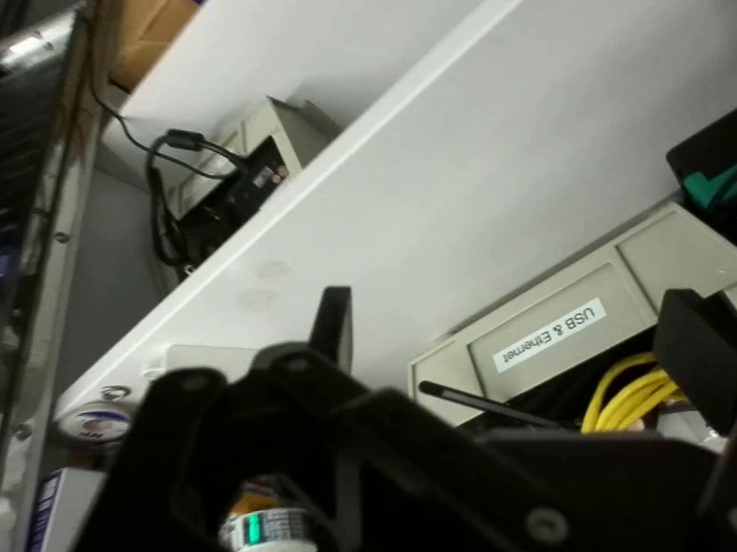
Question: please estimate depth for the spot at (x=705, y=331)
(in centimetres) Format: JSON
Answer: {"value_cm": 13.1}

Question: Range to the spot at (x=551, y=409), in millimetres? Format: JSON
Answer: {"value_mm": 316}

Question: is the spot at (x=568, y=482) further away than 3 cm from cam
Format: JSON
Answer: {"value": true}

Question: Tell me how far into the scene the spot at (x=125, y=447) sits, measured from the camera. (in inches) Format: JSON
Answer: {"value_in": 3.6}

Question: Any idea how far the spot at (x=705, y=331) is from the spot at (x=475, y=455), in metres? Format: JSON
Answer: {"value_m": 0.084}

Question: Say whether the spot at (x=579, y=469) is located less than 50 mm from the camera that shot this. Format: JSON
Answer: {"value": false}

